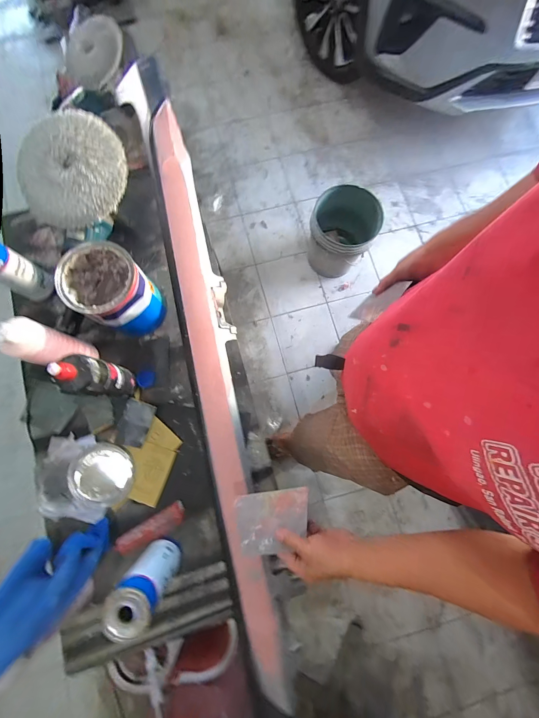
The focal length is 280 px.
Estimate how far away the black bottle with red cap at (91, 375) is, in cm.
62.0
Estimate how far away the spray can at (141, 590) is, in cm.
57.3
